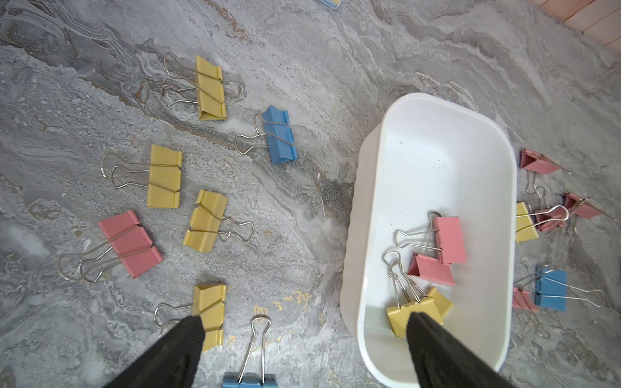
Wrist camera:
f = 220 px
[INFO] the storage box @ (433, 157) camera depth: 0.277 m
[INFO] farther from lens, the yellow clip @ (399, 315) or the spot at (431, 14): the spot at (431, 14)
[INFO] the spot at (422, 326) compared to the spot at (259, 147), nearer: the spot at (422, 326)
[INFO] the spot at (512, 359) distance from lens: 0.287 m
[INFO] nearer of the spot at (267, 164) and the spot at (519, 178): the spot at (267, 164)
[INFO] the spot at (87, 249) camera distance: 0.184 m
